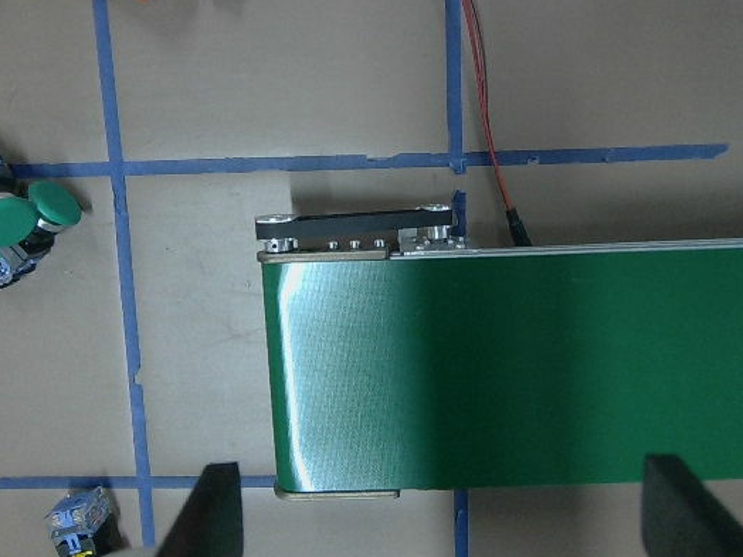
### Which side, left or right, should the arm veer to avoid clipping the green button at pixel (51, 199)?
right

### Of the two sideways gaps around the green button at pixel (51, 199), is the gap to the left border the smaller one?
yes

